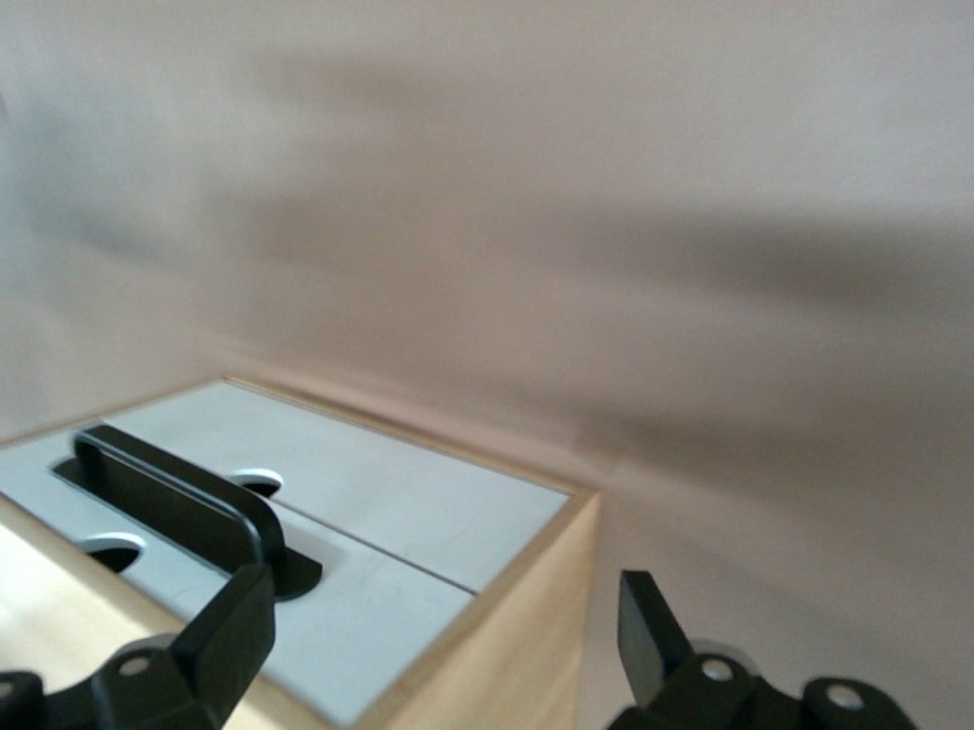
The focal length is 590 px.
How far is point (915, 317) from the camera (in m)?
0.239
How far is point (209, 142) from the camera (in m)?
0.430
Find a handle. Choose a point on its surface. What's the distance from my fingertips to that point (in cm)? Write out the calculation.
Where the fingertips would meet: pixel (452, 581), depth ≈ 16.4 cm
Handle: pixel (180, 501), depth ≈ 29.5 cm
Ahead = object depth − fingertip depth = 29.5 − 16.4 = 13.1 cm
Right of the fingertips ≈ -14.6 cm
Down from the fingertips ≈ 0.8 cm
Total distance = √(ahead² + right² + down²) = √(13.1² + (-14.6)² + 0.8²) = 19.6 cm
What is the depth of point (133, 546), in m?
0.281
